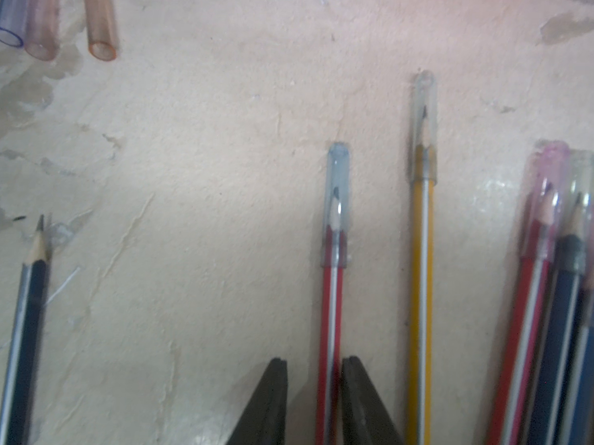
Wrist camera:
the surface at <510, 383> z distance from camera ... 9 cm
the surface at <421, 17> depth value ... 13 cm
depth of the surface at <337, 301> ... 10 cm
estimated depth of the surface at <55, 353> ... 11 cm
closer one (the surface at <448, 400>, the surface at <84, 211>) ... the surface at <448, 400>
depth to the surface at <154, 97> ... 13 cm
